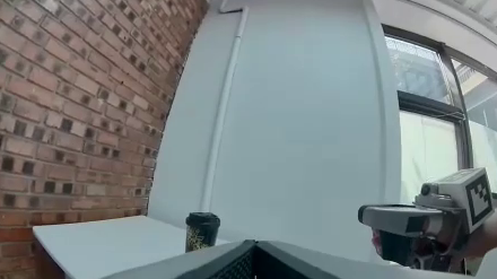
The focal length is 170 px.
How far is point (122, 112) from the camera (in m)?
0.69
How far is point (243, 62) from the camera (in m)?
0.99
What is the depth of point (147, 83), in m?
0.81
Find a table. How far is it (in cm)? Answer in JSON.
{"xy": [104, 245], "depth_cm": 42.7}
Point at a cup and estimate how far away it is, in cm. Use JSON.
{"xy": [202, 232], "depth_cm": 37.3}
